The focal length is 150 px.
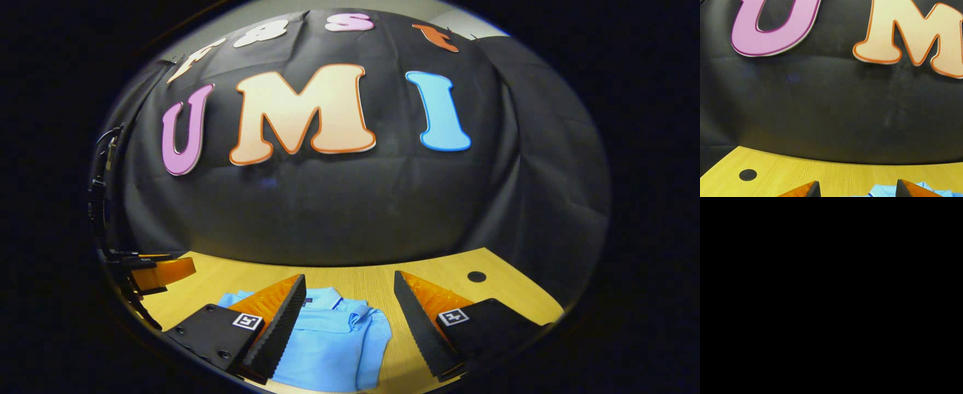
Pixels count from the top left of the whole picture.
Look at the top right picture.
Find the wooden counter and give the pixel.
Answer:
(785,175)

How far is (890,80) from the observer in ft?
1.056

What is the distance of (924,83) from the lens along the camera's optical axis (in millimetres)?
314

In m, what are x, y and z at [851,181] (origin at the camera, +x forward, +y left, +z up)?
(0.310, -0.041, -0.228)

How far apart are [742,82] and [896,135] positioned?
1.447 feet

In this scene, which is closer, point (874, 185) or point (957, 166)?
point (874, 185)

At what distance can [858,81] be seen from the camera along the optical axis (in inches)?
12.98

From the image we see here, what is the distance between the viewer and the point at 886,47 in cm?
30.5

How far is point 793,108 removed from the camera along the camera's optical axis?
36.2 cm

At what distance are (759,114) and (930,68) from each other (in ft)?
1.486

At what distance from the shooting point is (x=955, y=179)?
0.850ft

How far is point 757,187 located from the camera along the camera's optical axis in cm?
26.6

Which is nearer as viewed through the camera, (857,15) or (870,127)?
(857,15)

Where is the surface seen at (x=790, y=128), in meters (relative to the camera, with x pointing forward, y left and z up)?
(0.378, 0.108, -0.083)

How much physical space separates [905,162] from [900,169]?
0.128ft

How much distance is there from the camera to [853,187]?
290mm

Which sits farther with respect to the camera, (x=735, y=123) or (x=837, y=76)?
(x=735, y=123)

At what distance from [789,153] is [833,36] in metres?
0.371
